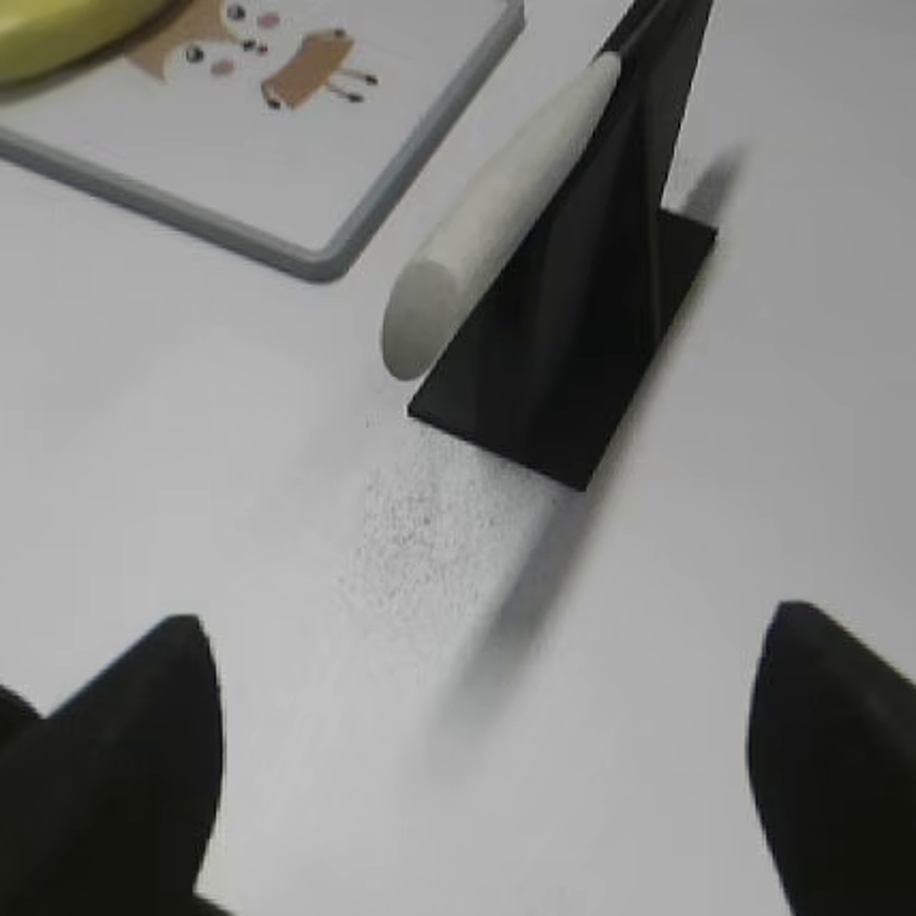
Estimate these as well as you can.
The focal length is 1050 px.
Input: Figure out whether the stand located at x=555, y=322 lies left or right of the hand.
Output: Right.
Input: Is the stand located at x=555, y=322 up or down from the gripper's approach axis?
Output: Down.
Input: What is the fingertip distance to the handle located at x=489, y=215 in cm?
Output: 17.4 cm.
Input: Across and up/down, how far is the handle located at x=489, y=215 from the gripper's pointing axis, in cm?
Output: 0.2 cm right, 2.2 cm up.
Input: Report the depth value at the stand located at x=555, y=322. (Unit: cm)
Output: 36.7 cm.
